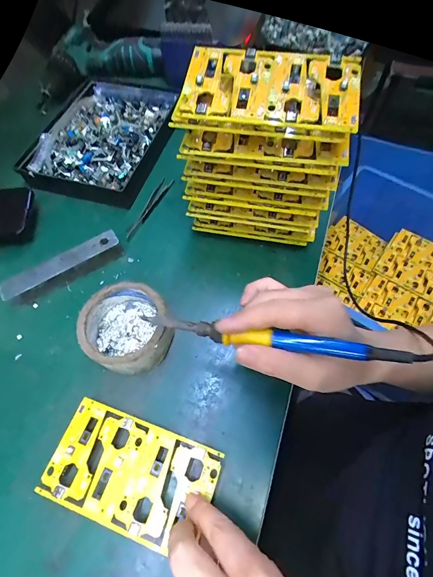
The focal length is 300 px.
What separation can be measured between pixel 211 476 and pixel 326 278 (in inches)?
23.02

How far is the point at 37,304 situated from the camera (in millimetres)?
353

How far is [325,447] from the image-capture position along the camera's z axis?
0.31 meters

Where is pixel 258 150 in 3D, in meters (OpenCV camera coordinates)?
(0.036, -0.120, 0.264)

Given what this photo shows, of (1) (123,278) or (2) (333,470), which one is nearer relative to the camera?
(2) (333,470)

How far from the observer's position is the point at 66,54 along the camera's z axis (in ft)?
1.73

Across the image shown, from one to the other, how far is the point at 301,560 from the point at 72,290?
360mm

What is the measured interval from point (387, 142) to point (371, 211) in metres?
0.67

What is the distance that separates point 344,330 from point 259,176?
162 millimetres

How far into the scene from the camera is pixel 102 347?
0.32 m

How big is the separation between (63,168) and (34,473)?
1.238 feet

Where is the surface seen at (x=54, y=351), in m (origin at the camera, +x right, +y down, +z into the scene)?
(-0.174, 0.068, 0.326)

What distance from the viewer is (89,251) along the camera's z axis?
1.177 ft

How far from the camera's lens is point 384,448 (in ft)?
0.97

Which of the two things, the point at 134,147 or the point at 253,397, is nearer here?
the point at 253,397

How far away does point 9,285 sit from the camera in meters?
0.33

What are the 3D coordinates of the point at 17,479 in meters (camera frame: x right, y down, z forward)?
(-0.180, 0.173, 0.275)

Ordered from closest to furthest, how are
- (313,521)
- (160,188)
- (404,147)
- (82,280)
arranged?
(313,521), (82,280), (160,188), (404,147)

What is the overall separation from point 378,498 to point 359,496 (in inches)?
0.66

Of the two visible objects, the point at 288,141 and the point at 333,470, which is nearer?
the point at 288,141

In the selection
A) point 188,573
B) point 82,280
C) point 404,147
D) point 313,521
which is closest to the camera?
point 188,573

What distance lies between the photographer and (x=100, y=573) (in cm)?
24.1

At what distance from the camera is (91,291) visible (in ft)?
1.18
